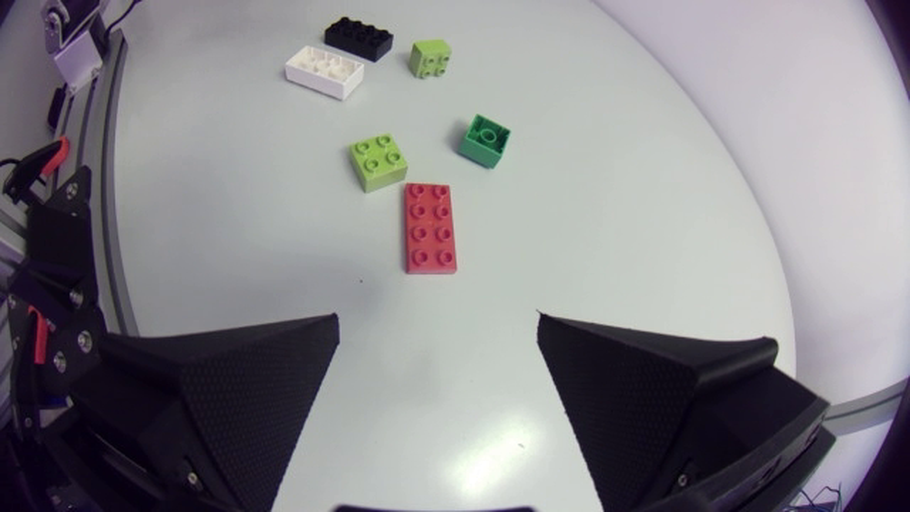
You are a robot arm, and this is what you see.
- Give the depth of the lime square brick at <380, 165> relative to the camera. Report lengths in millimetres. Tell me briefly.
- The camera is separated from the lime square brick at <380, 165> by 211 mm.
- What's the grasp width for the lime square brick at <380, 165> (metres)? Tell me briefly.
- The real-world width of the lime square brick at <380, 165> is close to 0.032 m.
